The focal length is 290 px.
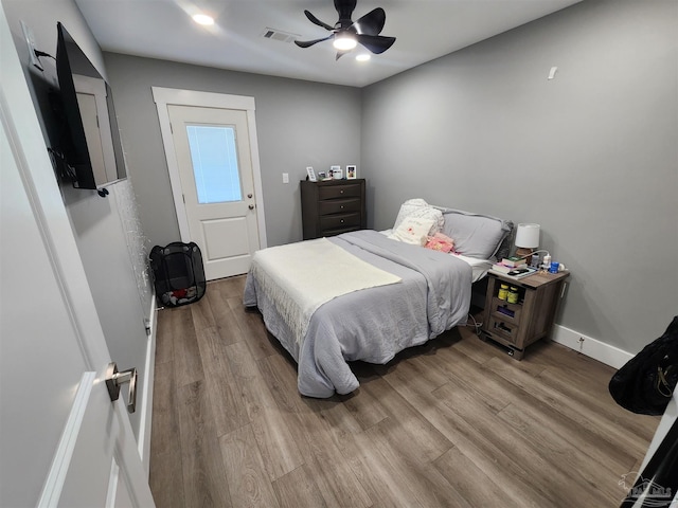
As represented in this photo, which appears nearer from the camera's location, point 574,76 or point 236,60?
point 574,76

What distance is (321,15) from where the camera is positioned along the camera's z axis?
2174 mm

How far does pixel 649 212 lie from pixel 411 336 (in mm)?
1718

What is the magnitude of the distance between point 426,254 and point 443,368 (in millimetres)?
932

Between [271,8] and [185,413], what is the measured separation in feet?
8.95

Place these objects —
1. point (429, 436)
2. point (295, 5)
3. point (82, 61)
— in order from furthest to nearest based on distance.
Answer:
point (295, 5)
point (429, 436)
point (82, 61)

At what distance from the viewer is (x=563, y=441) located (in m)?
1.56

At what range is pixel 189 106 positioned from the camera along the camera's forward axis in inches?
126

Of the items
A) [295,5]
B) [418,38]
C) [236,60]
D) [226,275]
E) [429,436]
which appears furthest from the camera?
[226,275]

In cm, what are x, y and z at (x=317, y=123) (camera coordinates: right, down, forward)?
(-30, -178, 399)

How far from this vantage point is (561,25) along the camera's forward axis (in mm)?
2107

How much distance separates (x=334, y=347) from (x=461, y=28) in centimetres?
268

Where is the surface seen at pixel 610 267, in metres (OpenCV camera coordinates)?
(1.93, 0.09, 2.08)

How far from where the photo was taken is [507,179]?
2.62 m

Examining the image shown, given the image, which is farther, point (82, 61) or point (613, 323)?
point (613, 323)

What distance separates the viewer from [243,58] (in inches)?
117

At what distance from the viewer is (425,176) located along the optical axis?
344cm

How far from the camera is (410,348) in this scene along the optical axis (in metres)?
2.38

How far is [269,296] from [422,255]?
1.33 meters

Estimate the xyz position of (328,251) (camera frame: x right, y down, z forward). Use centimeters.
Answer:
(-9, -2, 271)

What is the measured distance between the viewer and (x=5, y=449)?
1.15 feet

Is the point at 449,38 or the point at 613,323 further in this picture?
the point at 449,38

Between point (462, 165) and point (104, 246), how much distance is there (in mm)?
2995
